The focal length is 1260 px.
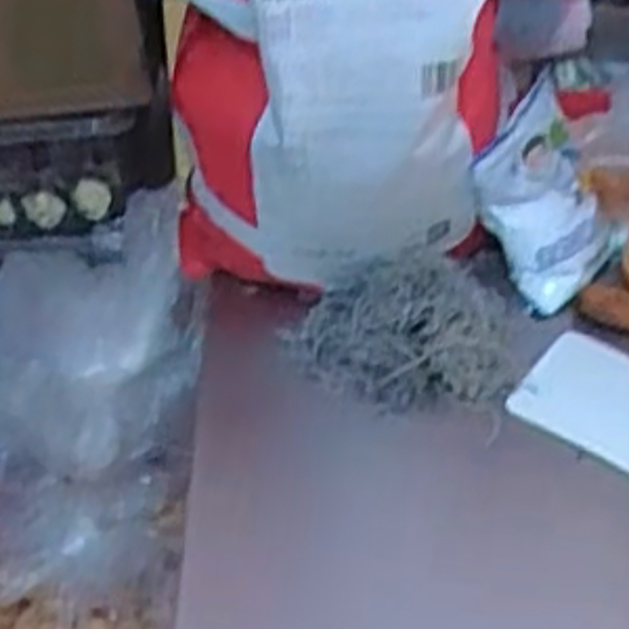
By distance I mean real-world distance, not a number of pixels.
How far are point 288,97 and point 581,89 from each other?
9.45 inches

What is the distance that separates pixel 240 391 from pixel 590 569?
248mm

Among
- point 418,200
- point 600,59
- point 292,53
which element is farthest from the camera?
point 600,59

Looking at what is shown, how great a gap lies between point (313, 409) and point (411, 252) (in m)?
0.124

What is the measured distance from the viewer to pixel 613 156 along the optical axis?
0.807m

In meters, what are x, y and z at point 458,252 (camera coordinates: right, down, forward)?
(0.097, -0.042, 0.853)

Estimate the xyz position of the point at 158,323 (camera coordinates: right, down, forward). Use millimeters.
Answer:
(-118, 7, 949)

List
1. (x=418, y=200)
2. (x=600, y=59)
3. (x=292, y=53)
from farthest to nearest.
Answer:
1. (x=600, y=59)
2. (x=418, y=200)
3. (x=292, y=53)

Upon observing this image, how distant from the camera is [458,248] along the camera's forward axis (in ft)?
2.792

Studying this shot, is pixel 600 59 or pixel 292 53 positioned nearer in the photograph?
pixel 292 53

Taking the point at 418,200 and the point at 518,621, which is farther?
the point at 418,200

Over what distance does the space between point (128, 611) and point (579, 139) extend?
0.515 meters

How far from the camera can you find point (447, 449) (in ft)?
2.535

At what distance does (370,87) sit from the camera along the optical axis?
732 mm

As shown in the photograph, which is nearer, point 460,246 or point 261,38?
point 261,38

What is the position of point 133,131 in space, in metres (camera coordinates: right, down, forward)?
(-0.148, -0.150, 1.030)

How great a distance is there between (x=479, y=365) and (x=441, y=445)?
2.19 inches

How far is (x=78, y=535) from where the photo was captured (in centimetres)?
102.0

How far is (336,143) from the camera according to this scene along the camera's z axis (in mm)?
772

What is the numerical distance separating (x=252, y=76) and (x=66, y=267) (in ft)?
1.241

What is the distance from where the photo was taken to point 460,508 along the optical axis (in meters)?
0.757

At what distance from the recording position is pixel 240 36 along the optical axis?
2.421 ft

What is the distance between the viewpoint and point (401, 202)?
2.698ft
